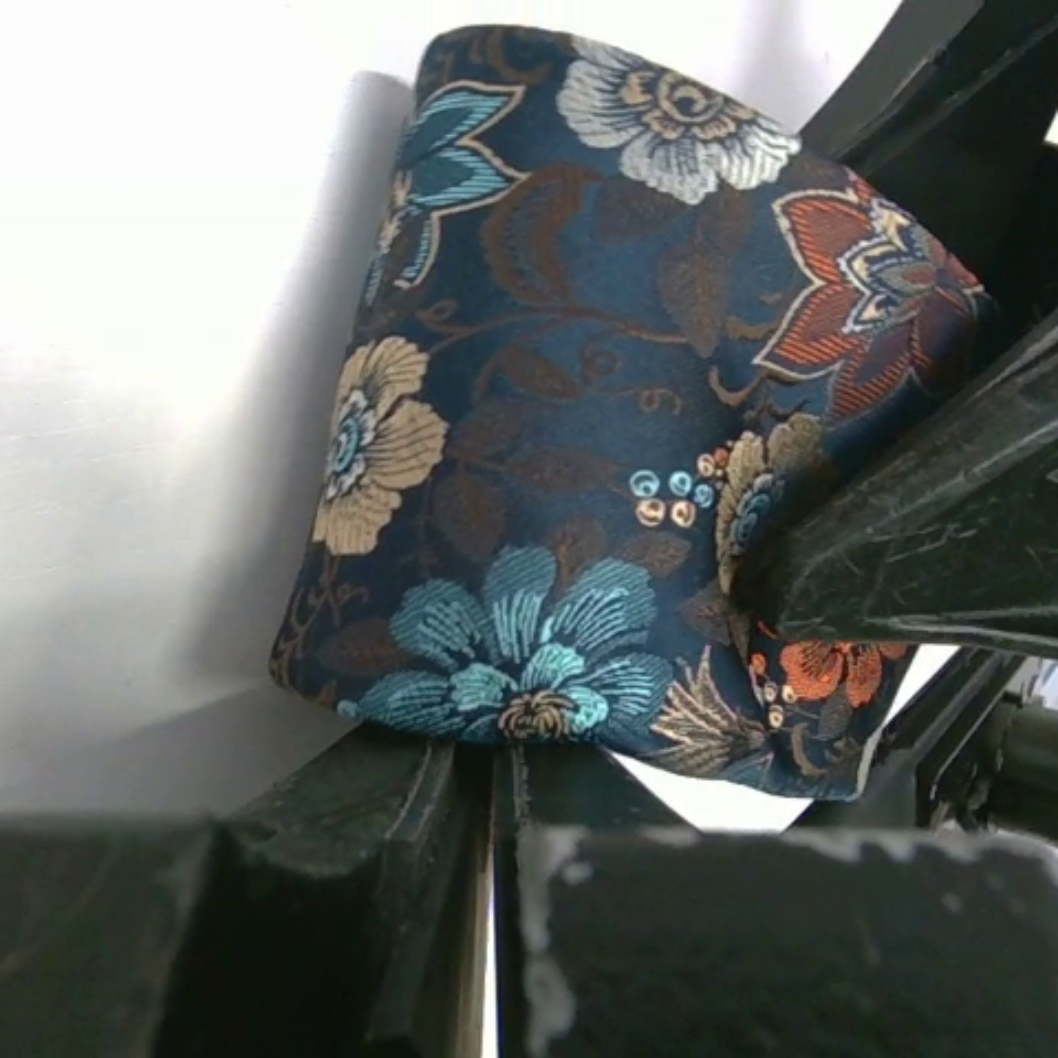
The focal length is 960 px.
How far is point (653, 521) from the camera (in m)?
0.103
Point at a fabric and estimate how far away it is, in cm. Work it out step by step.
Location: (671, 320)
Opposite edges: (570, 738), (724, 95)
Size in pixels = √((724 - 570)² + (738 - 95)²) = 661 px
Physical size ≈ 7.2 cm
Distance from the camera = focal length · physical size / size in pixels = 960 · 7.2 / 661 = 10.5 cm
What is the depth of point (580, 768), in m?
0.091
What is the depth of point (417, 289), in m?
0.105
